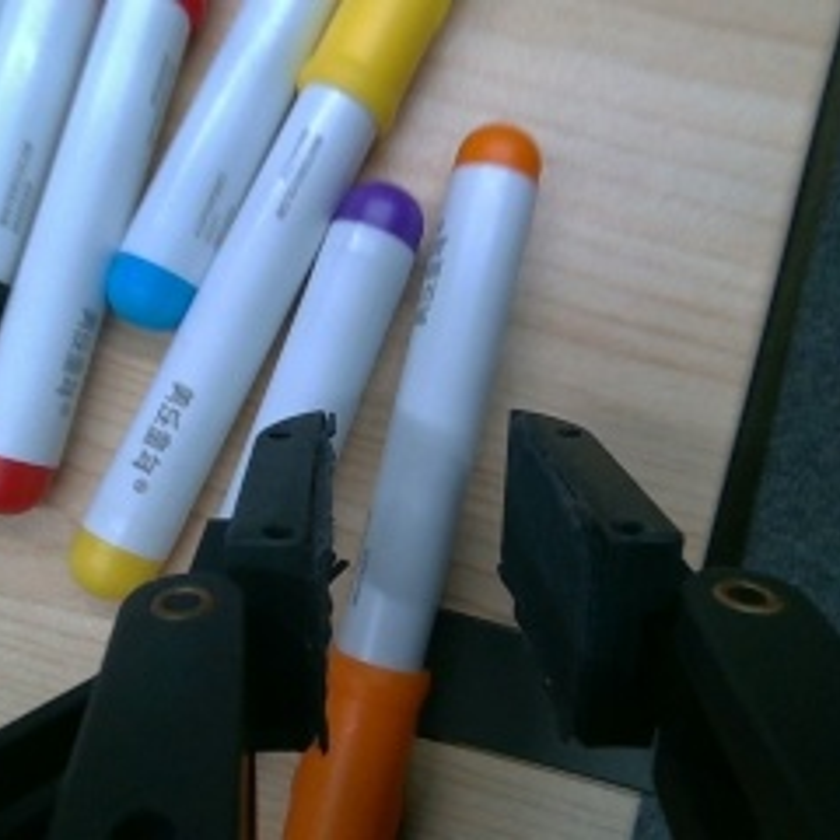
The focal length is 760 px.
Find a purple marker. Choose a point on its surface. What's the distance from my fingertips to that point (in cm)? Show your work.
Where the fingertips would meet: pixel (412, 464), depth: about 11.2 cm
Purple marker: pixel (372, 243), depth: about 12.6 cm
Forward = object depth - fingertip depth = 12.6 - 11.2 = 1.4 cm
Right of the fingertips: about -0.5 cm
Down from the fingertips: about -3.6 cm
Distance = sqrt(forward^2 + right^2 + down^2) = sqrt(1.4^2 + (-0.5)^2 + (-3.6)^2) = 3.9 cm
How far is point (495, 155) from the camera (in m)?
0.12
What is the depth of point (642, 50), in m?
0.14
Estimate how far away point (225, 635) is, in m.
0.06
